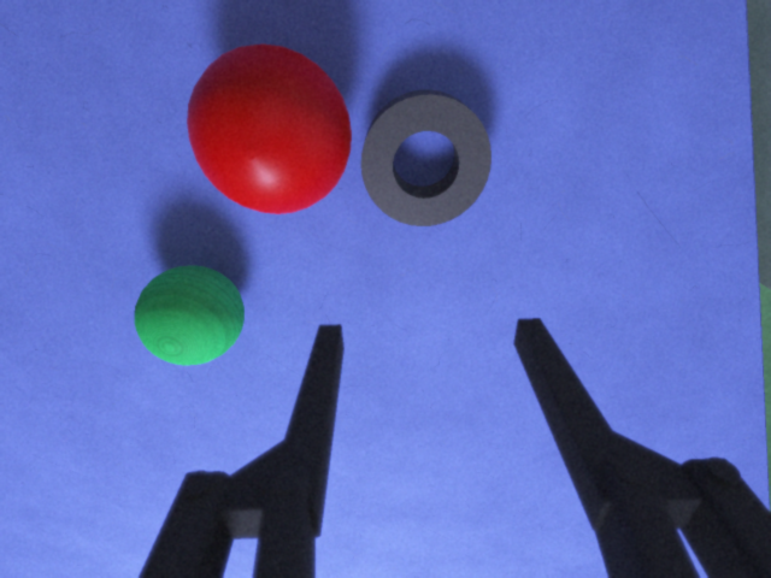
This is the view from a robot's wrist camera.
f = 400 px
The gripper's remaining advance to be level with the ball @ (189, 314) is 3.1 inches.
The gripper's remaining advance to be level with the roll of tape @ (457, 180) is 4.2 inches.
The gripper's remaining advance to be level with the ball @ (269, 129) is 2.5 inches.
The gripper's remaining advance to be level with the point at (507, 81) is 4.9 inches.
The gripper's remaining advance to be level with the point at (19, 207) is 5.1 inches.
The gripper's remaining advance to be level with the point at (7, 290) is 5.2 inches.
